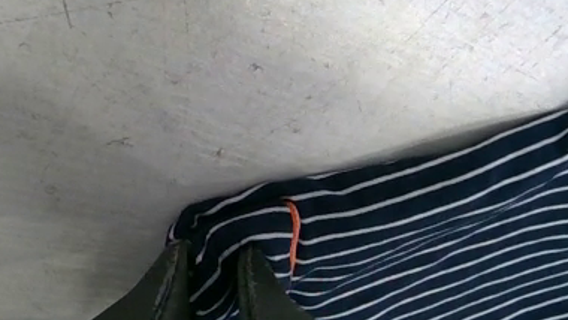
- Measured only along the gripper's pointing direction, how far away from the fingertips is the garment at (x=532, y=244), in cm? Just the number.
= 3.5
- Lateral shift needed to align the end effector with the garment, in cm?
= right: 10.9
